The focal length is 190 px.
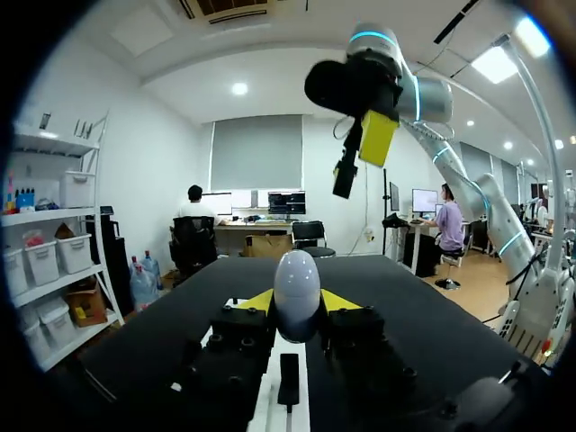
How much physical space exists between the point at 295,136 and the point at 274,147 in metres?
0.381

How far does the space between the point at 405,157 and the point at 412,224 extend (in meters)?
1.463

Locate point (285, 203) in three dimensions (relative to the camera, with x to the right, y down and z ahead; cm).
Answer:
(-15.8, -22.6, 272.1)

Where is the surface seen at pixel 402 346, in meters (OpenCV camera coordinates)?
(0.159, 0.191, 0.204)

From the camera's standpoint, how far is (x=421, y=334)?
0.219 metres

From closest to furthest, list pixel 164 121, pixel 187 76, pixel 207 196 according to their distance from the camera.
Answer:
pixel 187 76
pixel 164 121
pixel 207 196

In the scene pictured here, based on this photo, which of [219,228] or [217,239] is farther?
[217,239]

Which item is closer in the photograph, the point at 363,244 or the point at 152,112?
the point at 152,112

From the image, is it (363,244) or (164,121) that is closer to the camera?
(164,121)

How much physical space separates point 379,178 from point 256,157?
2057mm

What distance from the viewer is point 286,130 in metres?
2.869

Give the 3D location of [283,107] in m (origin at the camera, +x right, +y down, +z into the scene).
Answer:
(-0.213, -1.743, 2.580)

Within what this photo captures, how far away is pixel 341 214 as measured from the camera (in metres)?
2.958

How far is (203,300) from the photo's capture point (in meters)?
0.366

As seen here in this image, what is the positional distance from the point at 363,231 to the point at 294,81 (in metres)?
2.449

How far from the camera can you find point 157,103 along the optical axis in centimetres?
162.1

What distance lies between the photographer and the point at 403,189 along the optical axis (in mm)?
2830

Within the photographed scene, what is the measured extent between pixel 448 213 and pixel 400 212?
1.229 meters

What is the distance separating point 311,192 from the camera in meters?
2.941

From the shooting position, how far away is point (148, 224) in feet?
5.929

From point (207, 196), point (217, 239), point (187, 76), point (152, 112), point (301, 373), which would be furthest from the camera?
point (217, 239)

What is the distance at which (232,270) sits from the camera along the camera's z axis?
579 mm

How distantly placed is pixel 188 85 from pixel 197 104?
0.563 m
